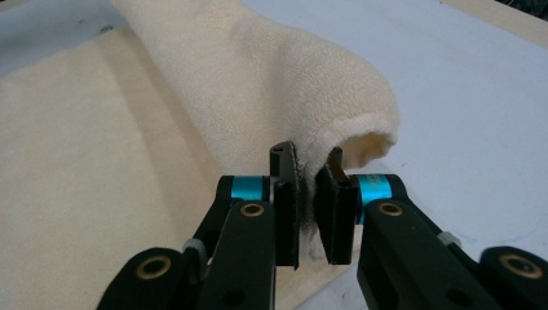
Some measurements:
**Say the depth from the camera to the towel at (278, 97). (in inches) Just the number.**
5.8

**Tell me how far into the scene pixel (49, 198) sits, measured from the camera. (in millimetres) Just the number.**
212

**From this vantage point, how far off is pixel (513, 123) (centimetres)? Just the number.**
21.1

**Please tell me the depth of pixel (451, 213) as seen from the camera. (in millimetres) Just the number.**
176

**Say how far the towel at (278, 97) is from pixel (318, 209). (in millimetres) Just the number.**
74

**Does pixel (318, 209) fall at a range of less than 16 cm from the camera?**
yes

